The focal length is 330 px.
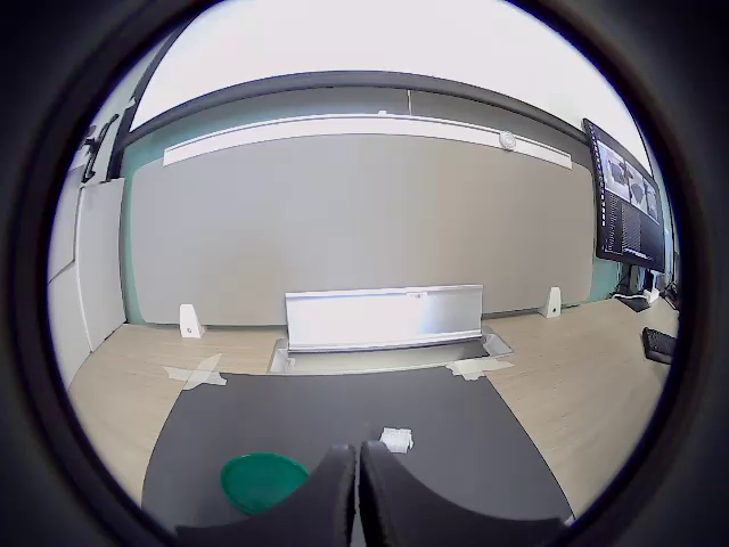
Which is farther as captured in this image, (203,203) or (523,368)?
(203,203)

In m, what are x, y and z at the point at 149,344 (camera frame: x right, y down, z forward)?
(-0.390, 0.111, 0.418)

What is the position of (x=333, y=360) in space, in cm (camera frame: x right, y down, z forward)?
(-5.0, 11.4, 46.4)

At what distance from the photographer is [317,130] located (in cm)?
42.1

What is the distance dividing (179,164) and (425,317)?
490 millimetres

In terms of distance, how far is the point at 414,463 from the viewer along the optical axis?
0.237 metres

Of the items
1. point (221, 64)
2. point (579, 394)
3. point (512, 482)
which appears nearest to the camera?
point (512, 482)

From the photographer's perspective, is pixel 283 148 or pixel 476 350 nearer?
pixel 283 148

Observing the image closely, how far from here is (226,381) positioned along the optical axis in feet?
1.168

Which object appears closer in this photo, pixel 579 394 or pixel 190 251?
pixel 579 394

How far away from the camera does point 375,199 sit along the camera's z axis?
1.508 feet

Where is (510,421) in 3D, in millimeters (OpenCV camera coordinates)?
(152, 148, 276)

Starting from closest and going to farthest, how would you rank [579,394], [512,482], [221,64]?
[512,482] < [579,394] < [221,64]

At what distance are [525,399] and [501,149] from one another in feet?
1.295

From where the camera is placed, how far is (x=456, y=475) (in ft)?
0.698

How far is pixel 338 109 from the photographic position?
460 millimetres

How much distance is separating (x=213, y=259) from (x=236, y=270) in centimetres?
4.5

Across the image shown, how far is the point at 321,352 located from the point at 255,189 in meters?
0.267

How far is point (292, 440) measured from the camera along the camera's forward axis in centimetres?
26.6

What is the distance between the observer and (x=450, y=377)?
14.90 inches

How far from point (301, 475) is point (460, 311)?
37.9cm

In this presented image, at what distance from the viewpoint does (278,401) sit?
32.7 centimetres

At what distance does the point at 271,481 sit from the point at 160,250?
1.401 feet
